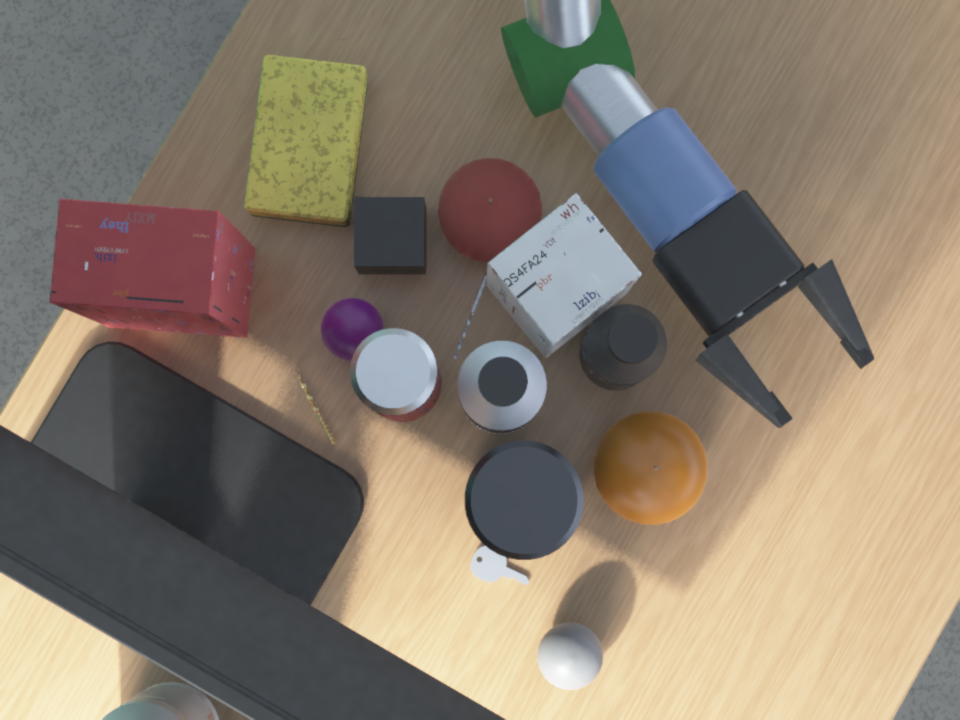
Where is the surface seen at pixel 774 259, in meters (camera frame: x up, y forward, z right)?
(0.063, 1.061, 0.185)

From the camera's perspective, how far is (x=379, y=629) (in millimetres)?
1146

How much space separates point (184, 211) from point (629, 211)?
0.281 meters

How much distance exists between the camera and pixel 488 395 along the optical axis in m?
1.016

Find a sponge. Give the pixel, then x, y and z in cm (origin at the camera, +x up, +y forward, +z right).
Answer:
(306, 141), at (14.7, 114.1, -11.7)

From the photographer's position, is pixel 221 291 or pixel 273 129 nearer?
pixel 221 291

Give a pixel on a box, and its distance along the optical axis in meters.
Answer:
(152,268), 0.999 meters

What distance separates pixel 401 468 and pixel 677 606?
0.210 metres

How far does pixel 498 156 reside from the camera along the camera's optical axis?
3.836ft

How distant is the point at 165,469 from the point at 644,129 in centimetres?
39.3

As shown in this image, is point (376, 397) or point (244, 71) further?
point (244, 71)

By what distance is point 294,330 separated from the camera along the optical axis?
1.161m

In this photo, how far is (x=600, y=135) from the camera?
1.078m

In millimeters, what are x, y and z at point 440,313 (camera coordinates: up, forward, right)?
(32, 1161, -27)

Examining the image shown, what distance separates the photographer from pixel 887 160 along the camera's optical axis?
116.9cm

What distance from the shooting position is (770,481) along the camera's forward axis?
1153 millimetres

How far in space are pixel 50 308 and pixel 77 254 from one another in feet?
2.909

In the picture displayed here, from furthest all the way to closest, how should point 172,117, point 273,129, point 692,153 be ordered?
point 172,117, point 273,129, point 692,153

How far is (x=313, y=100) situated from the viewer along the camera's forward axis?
1.142 m
